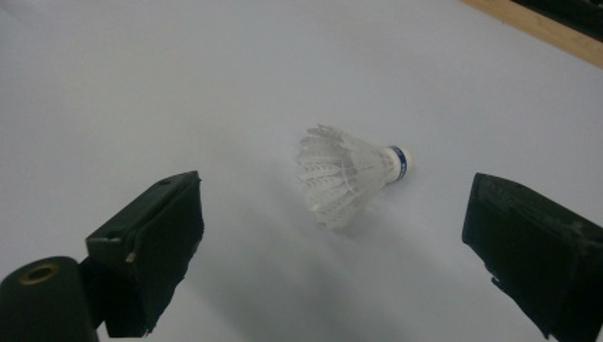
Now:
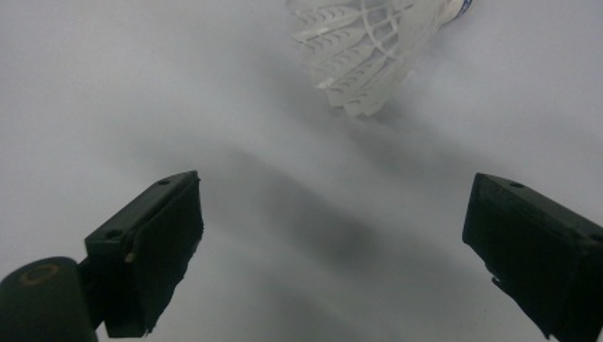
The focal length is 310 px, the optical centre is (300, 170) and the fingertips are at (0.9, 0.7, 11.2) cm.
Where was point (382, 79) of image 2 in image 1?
[351, 209]
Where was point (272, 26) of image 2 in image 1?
[285, 169]
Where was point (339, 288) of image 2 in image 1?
out of view
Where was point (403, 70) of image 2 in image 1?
[365, 206]
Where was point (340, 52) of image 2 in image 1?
[326, 190]
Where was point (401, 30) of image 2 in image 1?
[360, 179]
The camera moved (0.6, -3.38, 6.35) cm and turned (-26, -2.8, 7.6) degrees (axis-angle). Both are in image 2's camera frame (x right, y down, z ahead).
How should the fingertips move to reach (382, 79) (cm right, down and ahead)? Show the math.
In image 1: (351, 209)
Lens distortion: small
Corrected for the turn = (351, 209) rotated by (26, 2.8, -7.6) degrees = (365, 55)
Disparity in y = 55 − 79 = -24 px
Pixels from centre = 55 − 170 = -115 px
Depth = (focal length × move down − pixels from centre × move ahead) ÷ disparity = (310 × (-3.38) − (-115) × 6.35) ÷ (-24) = (-1047.8 − (-730.25)) ÷ (-24) = -317.55 ÷ (-24) = 13.2 cm
Right of the camera = (x − centre x) × depth ÷ focal length = (382 − 300) × 13.2 ÷ 310 = 3.5 cm
Down from the camera = (y − centre y) × depth ÷ focal length = (79 − 170) × 13.2 ÷ 310 = -3.9 cm
From the fingertips = (right, down, depth) − fingertips = (3.5, -3.9, 13.2) − (0.9, 0.7, 11.2) = (2.6, -4.6, 2.0) cm
Between the fingers? no
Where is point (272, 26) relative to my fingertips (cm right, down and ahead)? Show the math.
In image 1: (285, 169)
Lens distortion: small
Corrected for the turn = (285, 169) rotated by (26, 2.8, -7.6) degrees = (289, 19)
Disparity in x = 289 − 272 = 17 px
Pixels from centre = 289 − 300 = -11 px
Depth = (focal length × move right − pixels from centre × move ahead) ÷ disparity = (310 × 0.6 − (-11) × 6.35) ÷ 17 = (186 − (-69.85)) ÷ 17 = 255.85 ÷ 17 = 15.0 cm
Right of the camera = (x − centre x) × depth ÷ focal length = (272 − 300) × 15.0 ÷ 310 = -1.4 cm
Down from the camera = (y − centre y) × depth ÷ focal length = (26 − 170) × 15.0 ÷ 310 = -7.0 cm
From the fingertips = (right, down, depth) − fingertips = (-1.4, -7.0, 15.0) − (0.9, 0.7, 11.2) = (-2.3, -7.7, 3.8) cm
Between the fingers? no
